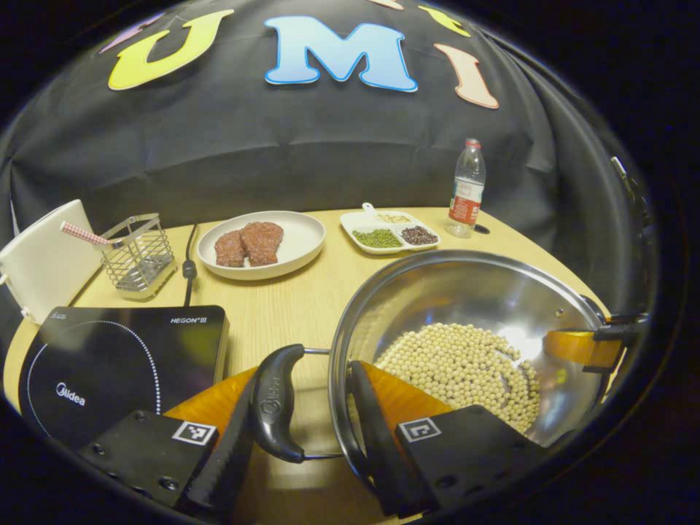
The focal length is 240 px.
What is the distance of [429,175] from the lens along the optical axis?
56.7 cm

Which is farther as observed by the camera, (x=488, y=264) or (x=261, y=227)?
(x=261, y=227)

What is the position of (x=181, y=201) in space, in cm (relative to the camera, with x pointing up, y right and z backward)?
(16.8, -38.2, -42.0)

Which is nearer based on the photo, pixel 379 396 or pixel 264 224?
pixel 379 396

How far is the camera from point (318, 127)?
0.421 metres

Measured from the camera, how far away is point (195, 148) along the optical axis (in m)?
0.358

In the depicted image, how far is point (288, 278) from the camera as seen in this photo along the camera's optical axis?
1.027 feet

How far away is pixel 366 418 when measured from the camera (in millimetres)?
81

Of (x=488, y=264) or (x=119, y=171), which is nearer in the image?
(x=488, y=264)

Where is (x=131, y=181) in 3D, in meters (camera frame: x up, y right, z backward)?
(0.230, -0.496, -0.330)

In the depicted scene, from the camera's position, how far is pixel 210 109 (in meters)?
0.316

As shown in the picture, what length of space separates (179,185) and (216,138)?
15.0 centimetres

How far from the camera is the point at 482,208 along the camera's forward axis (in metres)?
0.662

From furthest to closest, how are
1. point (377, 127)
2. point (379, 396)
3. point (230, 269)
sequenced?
point (377, 127) → point (230, 269) → point (379, 396)

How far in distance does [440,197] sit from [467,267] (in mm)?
468

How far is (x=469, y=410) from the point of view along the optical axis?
2.72 inches

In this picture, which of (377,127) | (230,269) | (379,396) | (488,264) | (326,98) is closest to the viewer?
(379,396)

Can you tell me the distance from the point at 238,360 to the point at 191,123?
515 millimetres

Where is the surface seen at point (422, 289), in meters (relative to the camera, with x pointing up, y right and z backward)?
(-0.030, 0.074, -0.225)

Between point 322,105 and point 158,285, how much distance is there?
0.504m

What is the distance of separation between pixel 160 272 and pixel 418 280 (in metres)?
0.353

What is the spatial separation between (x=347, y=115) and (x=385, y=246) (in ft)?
1.127

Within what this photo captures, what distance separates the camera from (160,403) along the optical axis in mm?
84
